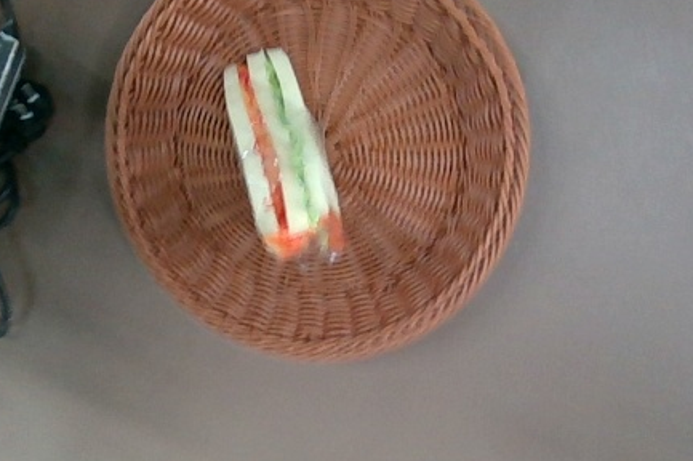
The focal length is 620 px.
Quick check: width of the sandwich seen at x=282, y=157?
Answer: About 2.1 inches.
